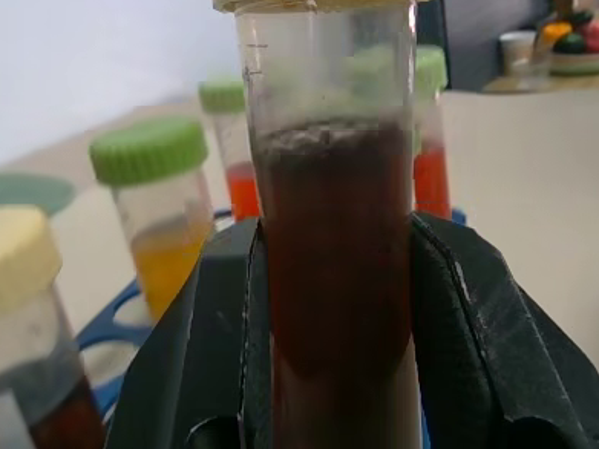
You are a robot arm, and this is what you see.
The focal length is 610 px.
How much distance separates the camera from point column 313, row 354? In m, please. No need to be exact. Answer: Looks like 0.09 m.
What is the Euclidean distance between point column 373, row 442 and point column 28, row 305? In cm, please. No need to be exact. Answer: About 8 cm.
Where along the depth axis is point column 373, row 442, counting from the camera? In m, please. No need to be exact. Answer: About 0.10 m.
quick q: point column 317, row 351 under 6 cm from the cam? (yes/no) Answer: no
